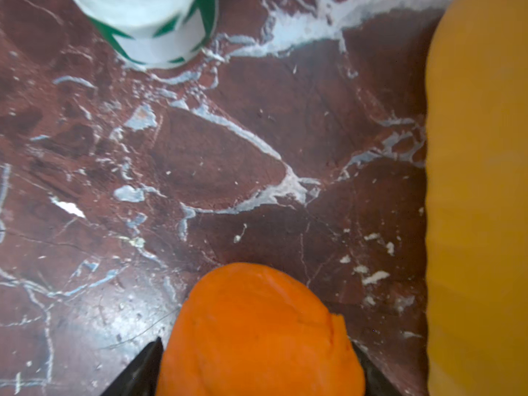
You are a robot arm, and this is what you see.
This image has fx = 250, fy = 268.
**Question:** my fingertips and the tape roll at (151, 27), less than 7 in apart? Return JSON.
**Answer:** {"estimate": true}

